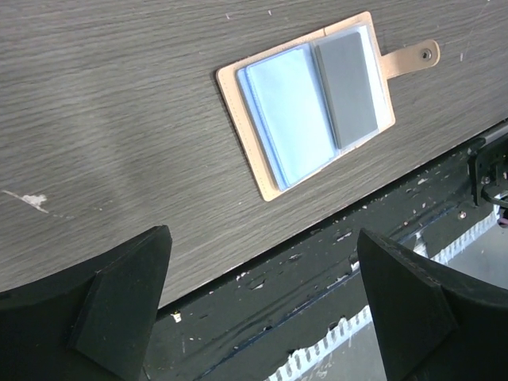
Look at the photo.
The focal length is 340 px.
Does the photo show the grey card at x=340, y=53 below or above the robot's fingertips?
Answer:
above
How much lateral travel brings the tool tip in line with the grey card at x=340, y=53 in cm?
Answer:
right by 6.1 cm
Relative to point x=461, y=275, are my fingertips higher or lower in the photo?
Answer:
higher
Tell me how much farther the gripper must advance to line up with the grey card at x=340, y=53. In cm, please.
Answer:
17.7 cm
